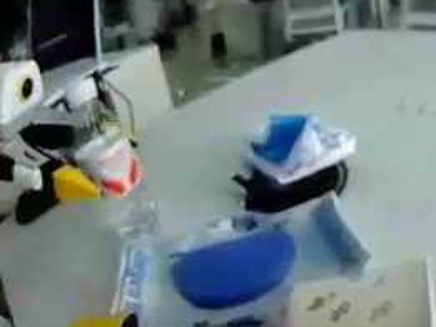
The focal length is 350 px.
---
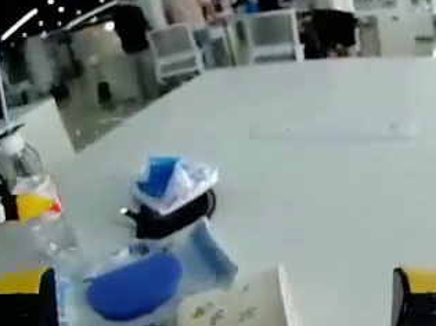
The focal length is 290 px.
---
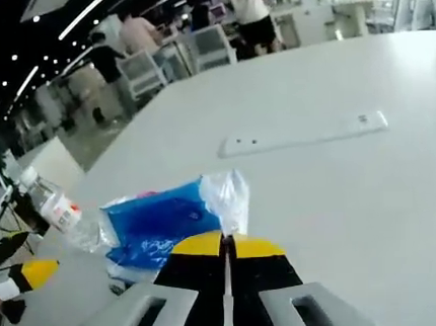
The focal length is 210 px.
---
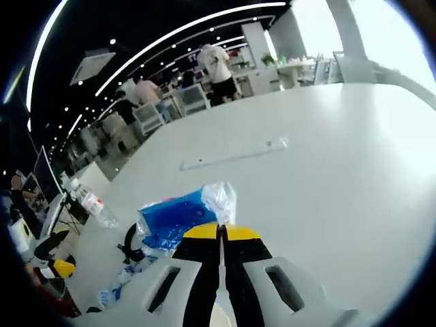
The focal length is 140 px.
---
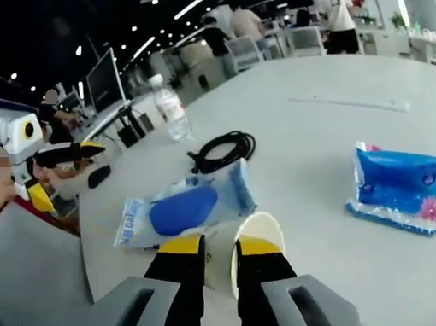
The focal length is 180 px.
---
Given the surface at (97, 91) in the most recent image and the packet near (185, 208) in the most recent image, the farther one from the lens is the surface at (97, 91) in the most recent image.
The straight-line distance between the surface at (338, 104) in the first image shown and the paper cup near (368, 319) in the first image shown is 44.6 cm.
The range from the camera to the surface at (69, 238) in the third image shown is 27.6 cm.
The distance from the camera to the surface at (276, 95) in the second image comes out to 72.8 cm.
